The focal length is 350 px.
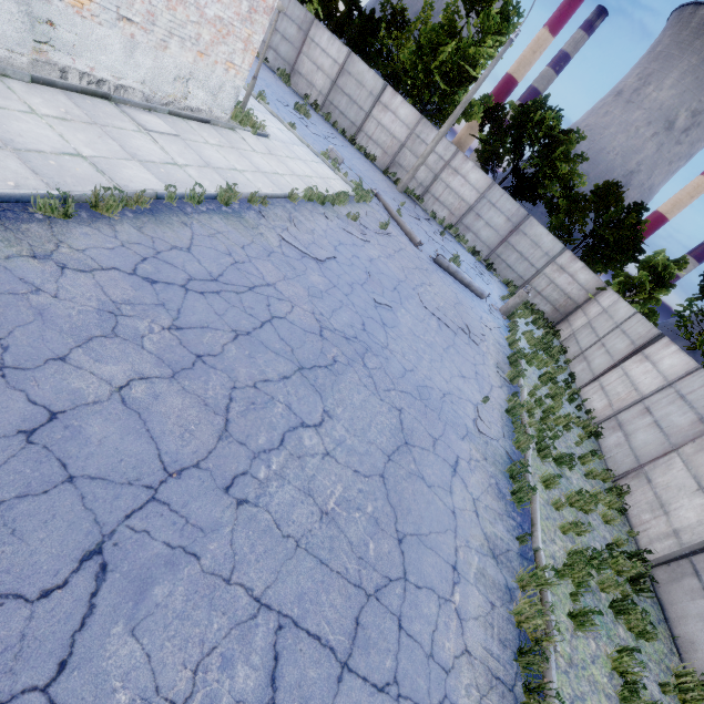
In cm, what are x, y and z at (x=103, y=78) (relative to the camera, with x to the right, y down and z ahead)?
(-511, -564, 729)

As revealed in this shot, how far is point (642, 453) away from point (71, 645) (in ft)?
44.0

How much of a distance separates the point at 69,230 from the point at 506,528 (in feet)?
26.1

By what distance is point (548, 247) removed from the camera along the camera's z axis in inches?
846

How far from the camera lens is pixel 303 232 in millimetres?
9056

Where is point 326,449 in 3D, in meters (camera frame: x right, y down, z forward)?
(-0.35, 1.32, 4.81)

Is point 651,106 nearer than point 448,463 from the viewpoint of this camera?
No

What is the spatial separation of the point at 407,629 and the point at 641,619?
527 cm

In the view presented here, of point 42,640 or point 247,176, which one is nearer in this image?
point 42,640

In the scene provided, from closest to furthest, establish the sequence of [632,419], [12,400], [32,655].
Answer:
[32,655] < [12,400] < [632,419]

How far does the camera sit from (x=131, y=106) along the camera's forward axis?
7.91m

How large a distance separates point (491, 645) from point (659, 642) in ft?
16.1

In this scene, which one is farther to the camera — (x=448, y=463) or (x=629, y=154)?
(x=629, y=154)

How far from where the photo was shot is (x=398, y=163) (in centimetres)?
2269

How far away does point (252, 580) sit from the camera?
3.26 m

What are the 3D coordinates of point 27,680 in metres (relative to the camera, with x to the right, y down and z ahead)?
(-1.99, 2.01, 2.17)

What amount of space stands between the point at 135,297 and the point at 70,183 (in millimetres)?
2316

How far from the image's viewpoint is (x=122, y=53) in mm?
7233

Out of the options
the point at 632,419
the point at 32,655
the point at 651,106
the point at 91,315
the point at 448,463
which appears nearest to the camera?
the point at 32,655

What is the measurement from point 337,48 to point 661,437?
25453 millimetres

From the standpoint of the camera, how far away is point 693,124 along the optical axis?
6497 cm

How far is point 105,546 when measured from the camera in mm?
2800

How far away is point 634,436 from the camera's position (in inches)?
446
